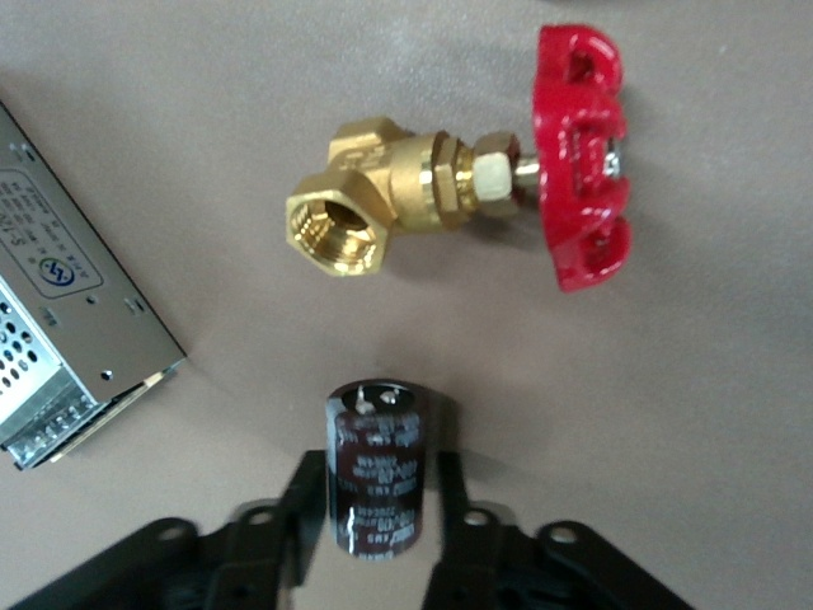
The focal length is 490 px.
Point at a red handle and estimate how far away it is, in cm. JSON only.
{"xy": [579, 120], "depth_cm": 8.0}
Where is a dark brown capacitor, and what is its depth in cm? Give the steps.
Position in the image: (376, 418)
Edges: (377, 380), (377, 559)
Size in the image = 559 - 380 = 179 px
Real size ~ 5.1 cm
Depth = focal length * real size / size in the image = 490 * 5.1 / 179 = 14.0 cm
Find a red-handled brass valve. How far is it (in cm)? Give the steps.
Position in the image: (390, 183)
Edges: (329, 158), (619, 158)
Size in the image = 619 - 329 = 290 px
Real size ~ 6.6 cm
Depth = focal length * real size / size in the image = 490 * 6.6 / 290 = 11.2 cm
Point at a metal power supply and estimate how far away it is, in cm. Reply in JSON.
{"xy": [85, 346], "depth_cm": 15.3}
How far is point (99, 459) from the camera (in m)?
0.21
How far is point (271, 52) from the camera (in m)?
0.14
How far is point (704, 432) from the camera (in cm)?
13.4
